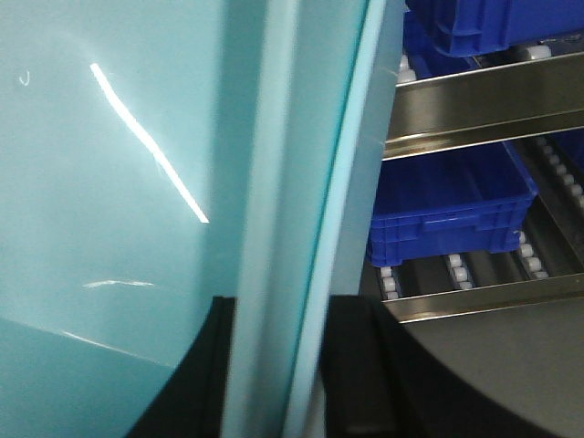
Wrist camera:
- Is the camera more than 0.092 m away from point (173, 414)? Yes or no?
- No
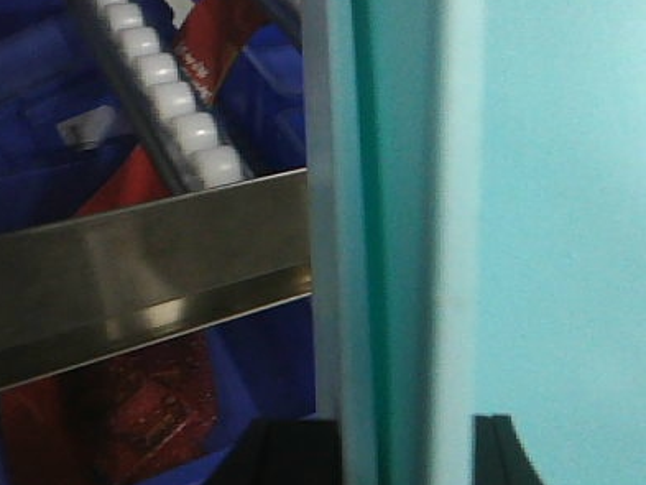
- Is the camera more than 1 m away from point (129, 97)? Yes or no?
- No
